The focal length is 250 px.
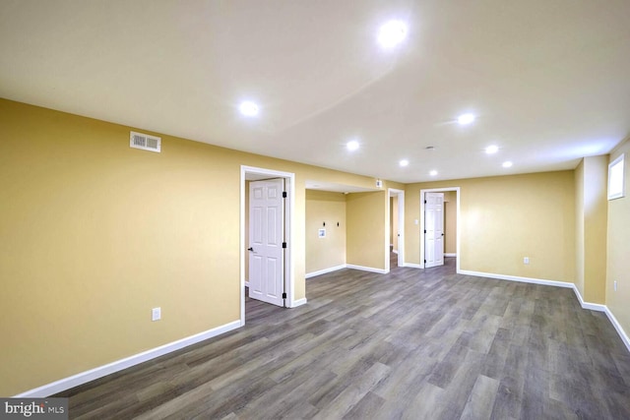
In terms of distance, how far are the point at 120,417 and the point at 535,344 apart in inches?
172

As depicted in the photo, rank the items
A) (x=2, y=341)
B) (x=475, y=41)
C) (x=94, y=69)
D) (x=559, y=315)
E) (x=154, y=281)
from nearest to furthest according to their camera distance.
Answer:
(x=475, y=41) → (x=94, y=69) → (x=2, y=341) → (x=154, y=281) → (x=559, y=315)

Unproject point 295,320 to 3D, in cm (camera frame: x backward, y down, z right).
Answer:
(-382, 167, -29)

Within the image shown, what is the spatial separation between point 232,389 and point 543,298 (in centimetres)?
557

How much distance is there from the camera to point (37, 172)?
2.17 meters

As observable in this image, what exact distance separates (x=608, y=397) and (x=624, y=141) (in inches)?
116

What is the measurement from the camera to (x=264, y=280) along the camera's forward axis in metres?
4.66

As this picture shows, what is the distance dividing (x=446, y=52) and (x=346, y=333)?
10.6 ft

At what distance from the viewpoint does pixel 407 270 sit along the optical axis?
280 inches

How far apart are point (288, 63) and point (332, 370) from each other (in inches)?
109

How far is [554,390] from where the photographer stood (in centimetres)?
229

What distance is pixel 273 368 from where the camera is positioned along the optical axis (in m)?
2.63

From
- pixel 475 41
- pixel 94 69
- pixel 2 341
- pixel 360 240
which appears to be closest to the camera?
pixel 475 41

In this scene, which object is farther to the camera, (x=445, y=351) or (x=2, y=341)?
(x=445, y=351)

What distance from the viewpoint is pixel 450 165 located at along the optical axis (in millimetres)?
4793

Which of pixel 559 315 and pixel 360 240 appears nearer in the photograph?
pixel 559 315

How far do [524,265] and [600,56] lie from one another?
227 inches

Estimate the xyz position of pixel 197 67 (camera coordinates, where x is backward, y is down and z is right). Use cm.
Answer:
(-160, -91, -75)

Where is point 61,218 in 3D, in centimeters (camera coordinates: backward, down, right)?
(-228, 8, -229)

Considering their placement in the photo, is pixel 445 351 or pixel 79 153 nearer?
pixel 79 153

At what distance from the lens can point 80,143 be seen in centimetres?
238

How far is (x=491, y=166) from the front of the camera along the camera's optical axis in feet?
16.2

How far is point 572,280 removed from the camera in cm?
530
